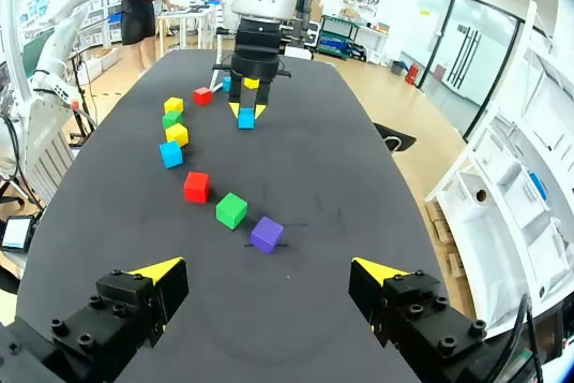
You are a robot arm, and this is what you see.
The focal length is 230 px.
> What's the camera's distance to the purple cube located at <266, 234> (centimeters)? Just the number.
26.3
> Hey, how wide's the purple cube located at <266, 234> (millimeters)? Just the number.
33
